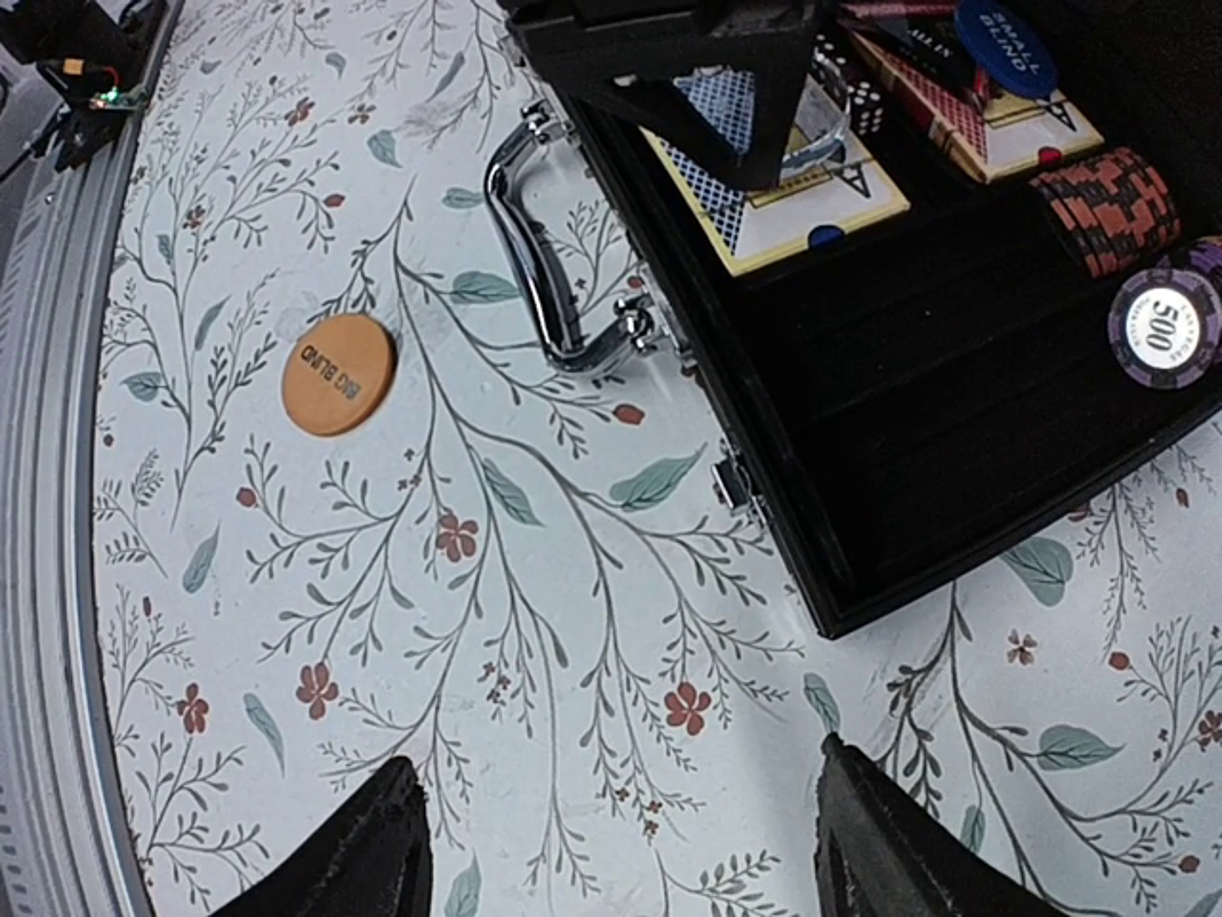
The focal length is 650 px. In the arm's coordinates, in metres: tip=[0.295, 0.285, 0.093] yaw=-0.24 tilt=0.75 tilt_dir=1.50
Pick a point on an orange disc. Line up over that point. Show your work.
Orange disc: at (340, 367)
Where the gripper would land: (668, 724)
Error right in the image ≈ -0.114 m
Error up in the image ≈ 0.120 m
Image right, in the arm's axes = (cos(yaw), sin(yaw)) = (cos(-0.24), sin(-0.24)) = (0.971, -0.238)
Image up, in the arm's axes = (-sin(yaw), cos(yaw)) = (0.238, 0.971)
Move = error right · image right + error up · image up = -0.114 · (0.971, -0.238) + 0.120 · (0.238, 0.971) = (-0.082, 0.144) m
New position = tip + move = (0.295, 0.285) + (-0.082, 0.144) = (0.213, 0.429) m
Distance to move = √((-0.082)² + 0.144²) = 0.166 m
Already lined up (within 0.02 m)? 0.166 ≥ 0.02, so no
